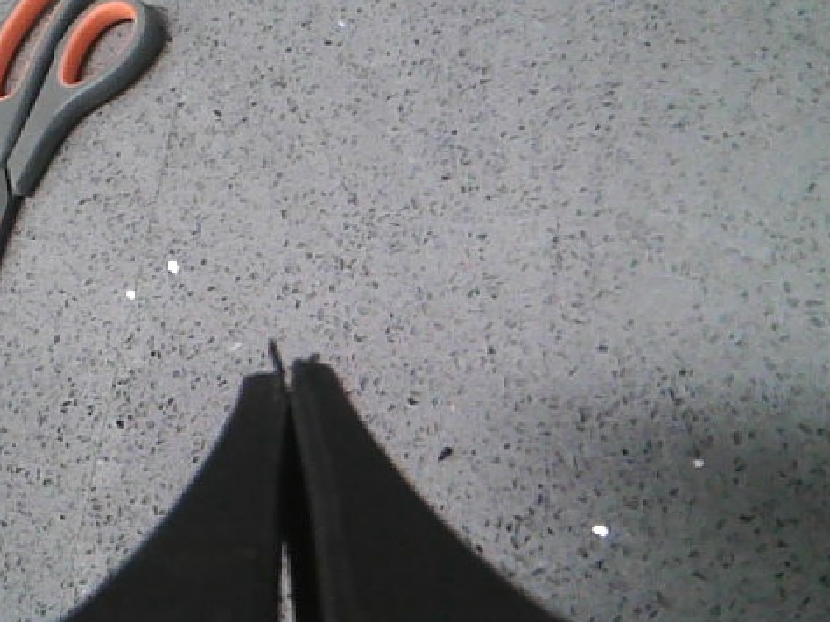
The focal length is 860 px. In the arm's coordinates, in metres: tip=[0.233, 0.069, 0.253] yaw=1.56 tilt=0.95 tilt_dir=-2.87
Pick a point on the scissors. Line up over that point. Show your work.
Scissors: pixel (51, 30)
Spot straight below the gripper: (488, 563)
Error right in the picture ≈ -0.145 m
Error up in the picture ≈ 0.214 m
Picture right, in the arm's axes = (cos(yaw), sin(yaw)) = (cos(1.56), sin(1.56)) = (0.011, 1.000)
Picture up, in the arm's axes = (-sin(yaw), cos(yaw)) = (-1.000, 0.011)
Move = error right · picture right + error up · picture up = -0.145 · (0.011, 1.000) + 0.214 · (-1.000, 0.011) = (-0.216, -0.143) m
New position = tip + move = (0.233, 0.069) + (-0.216, -0.143) = (0.017, -0.074) m
Distance to move = √((-0.216)² + (-0.143)²) = 0.259 m
Lined up before the move (within 0.02 m)? 0.259 ≥ 0.02, so no
